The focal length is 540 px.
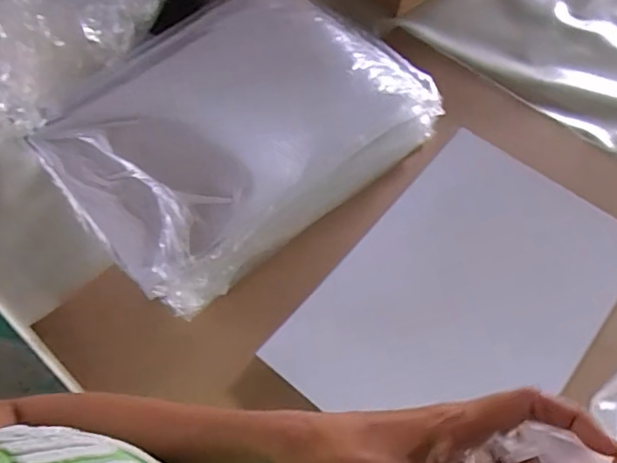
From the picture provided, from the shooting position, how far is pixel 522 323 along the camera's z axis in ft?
1.756

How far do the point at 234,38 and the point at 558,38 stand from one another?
49.1cm

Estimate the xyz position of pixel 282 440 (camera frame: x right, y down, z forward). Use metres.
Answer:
(-0.014, 0.114, 0.295)

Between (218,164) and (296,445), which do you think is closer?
(296,445)

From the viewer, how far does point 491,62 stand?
30.18 inches

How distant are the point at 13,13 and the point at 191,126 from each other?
248mm

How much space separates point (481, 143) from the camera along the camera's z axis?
2.170 ft

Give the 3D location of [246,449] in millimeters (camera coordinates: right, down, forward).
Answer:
(-35, 123, 306)

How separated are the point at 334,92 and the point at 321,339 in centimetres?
26.3

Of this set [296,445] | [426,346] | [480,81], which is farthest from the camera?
[480,81]

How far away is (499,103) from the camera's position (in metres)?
0.725

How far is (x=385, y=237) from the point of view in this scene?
58.9 centimetres

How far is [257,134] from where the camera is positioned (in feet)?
1.940

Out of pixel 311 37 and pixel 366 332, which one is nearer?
pixel 366 332

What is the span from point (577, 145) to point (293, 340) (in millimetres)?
450

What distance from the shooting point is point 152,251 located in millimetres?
537

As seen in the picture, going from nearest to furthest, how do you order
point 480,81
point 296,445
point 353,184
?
point 296,445, point 353,184, point 480,81

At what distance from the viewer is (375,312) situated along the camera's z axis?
1.832 feet

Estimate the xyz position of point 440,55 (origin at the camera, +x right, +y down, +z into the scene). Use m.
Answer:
(0.190, -0.253, 0.769)

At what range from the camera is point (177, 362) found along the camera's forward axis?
0.586 meters

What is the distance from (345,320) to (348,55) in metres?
0.293

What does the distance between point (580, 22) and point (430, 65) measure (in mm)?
266

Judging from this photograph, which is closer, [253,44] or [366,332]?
[366,332]
